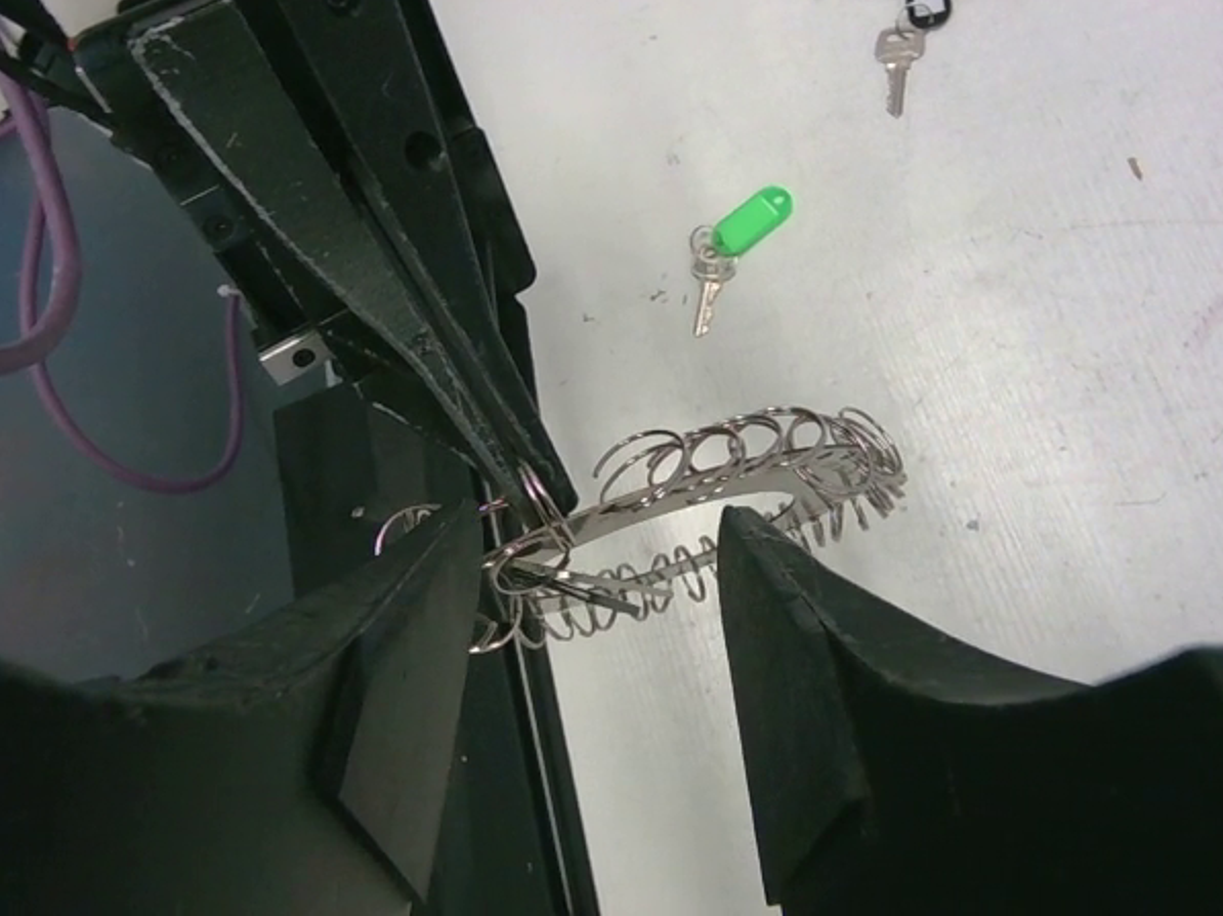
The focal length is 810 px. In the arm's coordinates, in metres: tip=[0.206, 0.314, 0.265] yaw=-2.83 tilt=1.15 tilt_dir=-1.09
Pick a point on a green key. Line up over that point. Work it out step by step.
Green key: pixel (767, 210)
Going straight down, the gripper lands at: (798, 590)
Error right in the picture ≈ -0.005 m
Error up in the picture ≈ 0.200 m
Picture right, in the arm's axes = (cos(yaw), sin(yaw)) = (cos(-2.83), sin(-2.83)) = (-0.952, -0.307)
Picture up, in the arm's axes = (-sin(yaw), cos(yaw)) = (0.307, -0.952)
Move = error right · picture right + error up · picture up = -0.005 · (-0.952, -0.307) + 0.200 · (0.307, -0.952) = (0.066, -0.189) m
Goal = tip + move = (0.206, 0.314) + (0.066, -0.189) = (0.272, 0.125) m
Length of the move = √(0.066² + (-0.189)²) = 0.200 m
Lined up already (within 0.02 m)? 0.200 ≥ 0.02, so no
